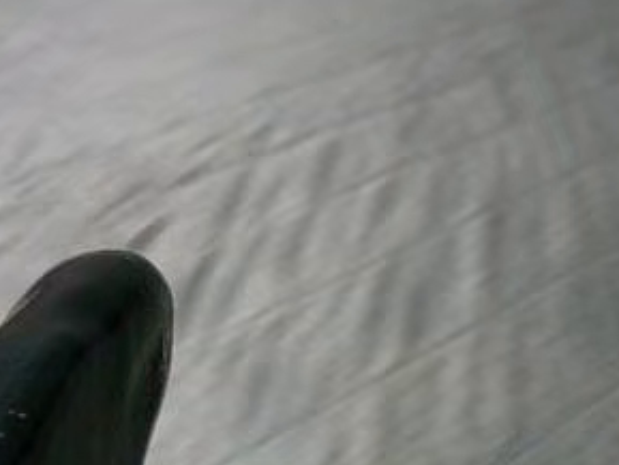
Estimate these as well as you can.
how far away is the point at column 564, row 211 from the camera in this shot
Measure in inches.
Somewhere near 28.2 in.
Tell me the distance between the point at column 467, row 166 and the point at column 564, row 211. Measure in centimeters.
Roughly 10.3 cm in a straight line.
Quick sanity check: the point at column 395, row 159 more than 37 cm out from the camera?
Yep.
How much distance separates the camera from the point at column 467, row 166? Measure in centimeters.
About 77.7 cm from the camera.
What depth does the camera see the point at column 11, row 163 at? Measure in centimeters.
The depth is 82.3 cm.
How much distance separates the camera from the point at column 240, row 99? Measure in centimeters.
About 90.0 cm.
